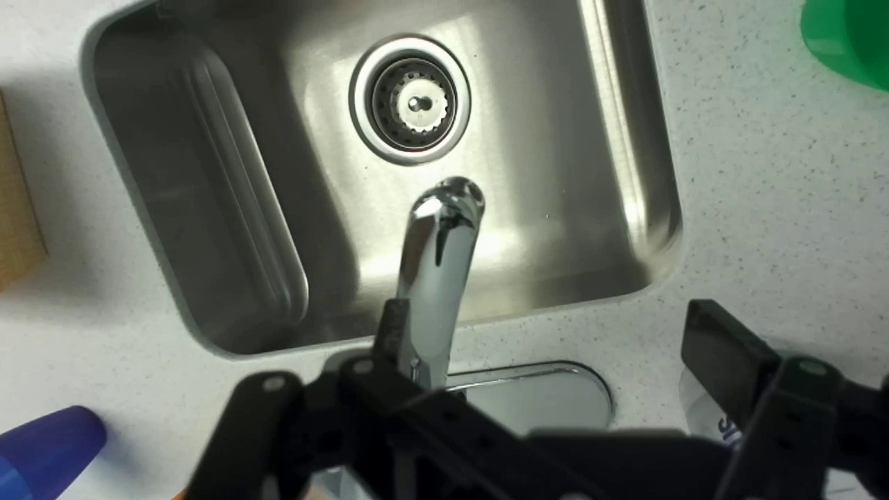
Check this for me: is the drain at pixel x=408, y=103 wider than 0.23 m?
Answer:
no
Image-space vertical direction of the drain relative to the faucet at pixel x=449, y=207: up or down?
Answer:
up
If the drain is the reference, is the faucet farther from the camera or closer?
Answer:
closer
